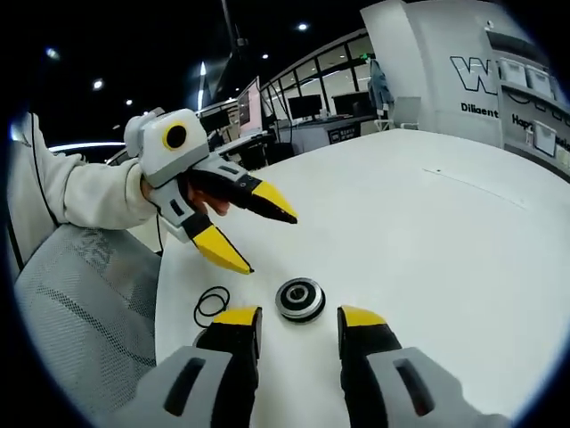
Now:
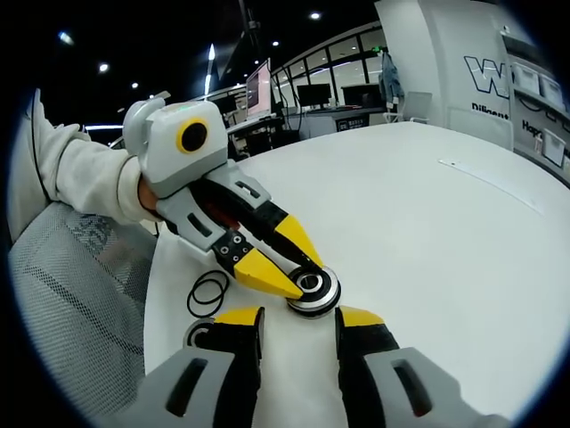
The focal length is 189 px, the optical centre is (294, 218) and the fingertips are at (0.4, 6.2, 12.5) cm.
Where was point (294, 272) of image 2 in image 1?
[284, 284]
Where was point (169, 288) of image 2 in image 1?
[176, 301]
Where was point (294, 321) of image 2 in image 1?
[286, 326]
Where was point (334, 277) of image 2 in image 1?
[318, 289]
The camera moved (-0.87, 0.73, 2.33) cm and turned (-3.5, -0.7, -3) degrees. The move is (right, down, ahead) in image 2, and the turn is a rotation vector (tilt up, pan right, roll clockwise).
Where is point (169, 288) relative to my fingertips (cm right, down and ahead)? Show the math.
Same point in image 1: (176, 301)
Lens distortion: too large to triangulate
Depth ≈ 17.2 cm
Right of the camera ≈ -14.5 cm
Down from the camera ≈ 8.0 cm
Offset = (right, down, depth) − fingertips = (-14.5, 8.0, 17.2) − (0.4, 6.2, 12.5) = (-14.9, 1.8, 4.7) cm
Between the fingers? no
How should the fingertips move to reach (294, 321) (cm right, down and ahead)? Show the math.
Same point in image 1: (286, 326)
Lens distortion: too large to triangulate
Depth ≈ 12.6 cm
Right of the camera ≈ 0.0 cm
Down from the camera ≈ 7.7 cm
Offset = (right, down, depth) − fingertips = (0.0, 7.7, 12.6) − (0.4, 6.2, 12.5) = (-0.4, 1.5, 0.1) cm
Between the fingers? maybe
